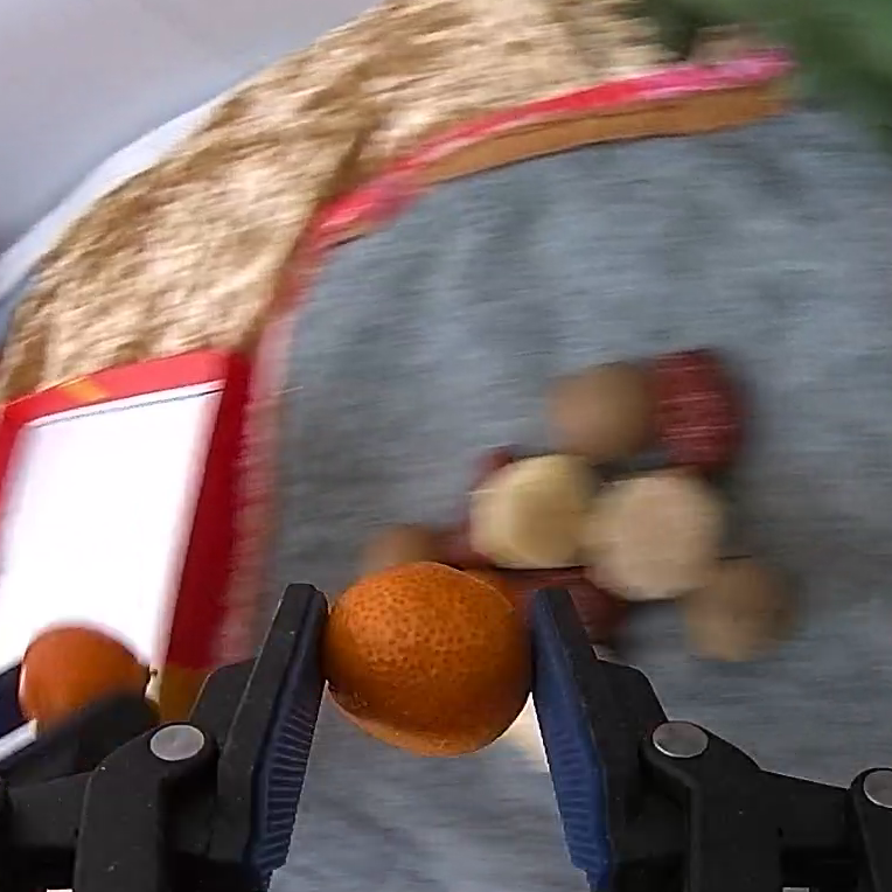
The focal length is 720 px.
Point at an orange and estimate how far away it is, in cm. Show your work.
Location: (425, 648)
Opposite edges: (327, 625), (528, 692)
Size in the image = √((528 - 327)² + (692 - 625)²) = 212 px
Physical size ≈ 3.4 cm
Distance from the camera = focal length · physical size / size in the image = 720 · 3.4 / 212 = 11.5 cm
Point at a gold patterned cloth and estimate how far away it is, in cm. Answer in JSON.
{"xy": [172, 263], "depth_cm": 35.5}
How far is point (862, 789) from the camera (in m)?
0.07
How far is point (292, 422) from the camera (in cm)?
24.2
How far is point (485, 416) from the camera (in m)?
0.20
